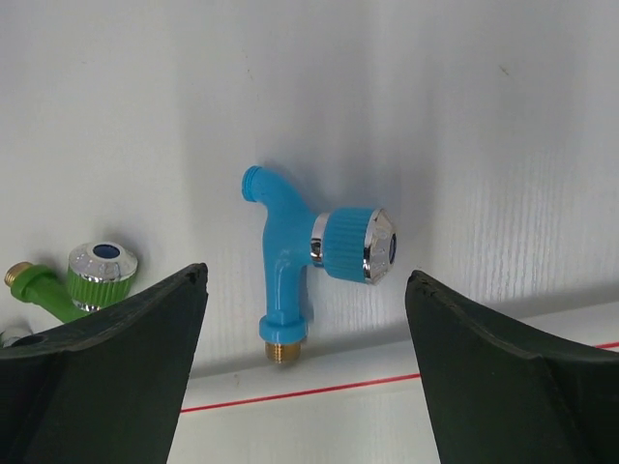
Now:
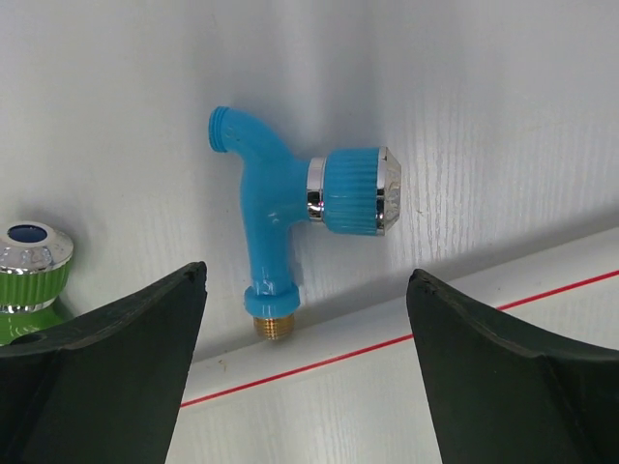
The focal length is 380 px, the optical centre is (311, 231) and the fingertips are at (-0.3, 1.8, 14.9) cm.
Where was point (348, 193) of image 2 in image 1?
[341, 245]
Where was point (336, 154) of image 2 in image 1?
[337, 211]
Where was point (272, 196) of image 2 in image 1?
[287, 241]
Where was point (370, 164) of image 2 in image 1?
[362, 223]
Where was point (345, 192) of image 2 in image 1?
[339, 244]
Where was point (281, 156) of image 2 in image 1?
[298, 209]
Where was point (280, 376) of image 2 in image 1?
[282, 395]
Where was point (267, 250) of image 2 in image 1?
[279, 285]
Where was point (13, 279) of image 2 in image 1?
[90, 285]
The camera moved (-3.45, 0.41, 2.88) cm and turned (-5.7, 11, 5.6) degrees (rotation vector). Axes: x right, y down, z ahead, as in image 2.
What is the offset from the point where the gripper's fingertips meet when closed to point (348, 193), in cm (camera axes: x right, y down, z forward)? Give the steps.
In image 1: (341, 245)
Lens distortion: small
Without the rotation = (341, 245) rotated by (5.7, -11, -5.6) degrees = (267, 208)
Parallax in x = 267 - 348 = -81 px
Pixels from centre = 267 - 311 = -44 px
Depth = (focal length * move right - pixels from centre * move ahead) / parallax = (380 * (-3.45) - (-44) * 2.88) / (-81) = (-1311 - (-126.72)) / (-81) = -1184.28 / (-81) = 14.6 cm
Right of the camera = (x - centre x) * depth / focal length = (348 - 311) * 14.6 / 380 = 1.4 cm
Down from the camera = (y - centre y) * depth / focal length = (193 - 231) * 14.6 / 380 = -1.5 cm
Offset = (right, down, depth) - fingertips = (1.4, -1.5, 14.6) - (-0.3, 1.8, 14.9) = (1.7, -3.3, -0.3) cm
Between the fingers? no
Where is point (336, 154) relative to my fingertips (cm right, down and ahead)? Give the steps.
In image 1: (337, 211)
Lens distortion: small
Without the rotation = (337, 211) rotated by (5.7, -11, -5.6) degrees = (260, 174)
Parallax in x = 260 - 336 = -76 px
Pixels from centre = 260 - 311 = -51 px
Depth = (focal length * move right - pixels from centre * move ahead) / parallax = (380 * (-3.45) - (-51) * 2.88) / (-76) = (-1311 - (-146.88)) / (-76) = -1164.12 / (-76) = 15.3 cm
Right of the camera = (x - centre x) * depth / focal length = (336 - 311) * 15.3 / 380 = 1.0 cm
Down from the camera = (y - centre y) * depth / focal length = (154 - 231) * 15.3 / 380 = -3.1 cm
Offset = (right, down, depth) - fingertips = (1.0, -3.1, 15.3) - (-0.3, 1.8, 14.9) = (1.3, -4.9, 0.4) cm
Between the fingers? no
